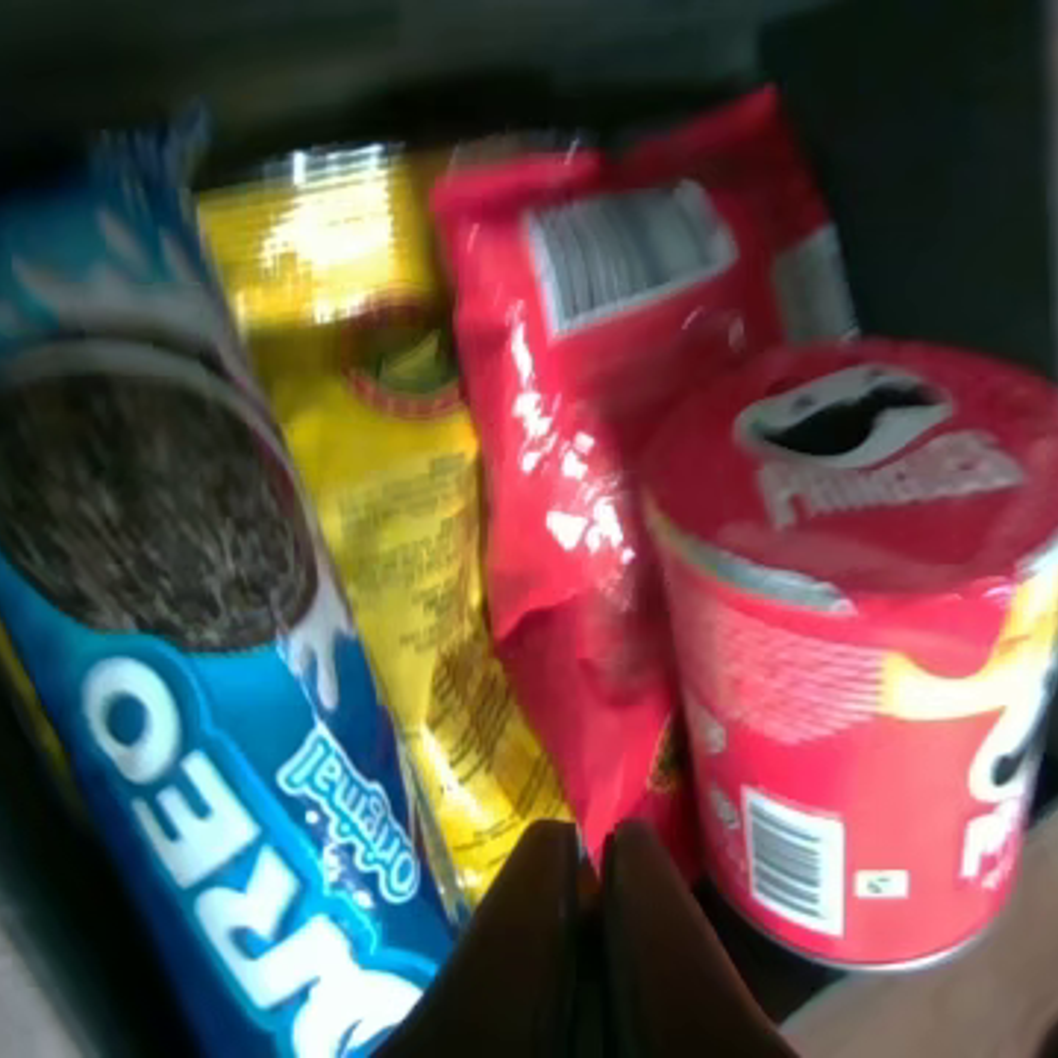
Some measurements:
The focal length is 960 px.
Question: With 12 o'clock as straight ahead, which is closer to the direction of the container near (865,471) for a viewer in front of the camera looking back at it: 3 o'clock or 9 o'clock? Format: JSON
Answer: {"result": "9 o'clock"}

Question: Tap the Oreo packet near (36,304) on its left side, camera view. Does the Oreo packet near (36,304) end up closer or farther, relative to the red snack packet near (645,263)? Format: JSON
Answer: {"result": "closer"}

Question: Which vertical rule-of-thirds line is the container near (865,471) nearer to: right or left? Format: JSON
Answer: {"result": "right"}

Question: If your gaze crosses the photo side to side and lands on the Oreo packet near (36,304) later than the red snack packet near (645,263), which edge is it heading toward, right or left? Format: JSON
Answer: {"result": "left"}

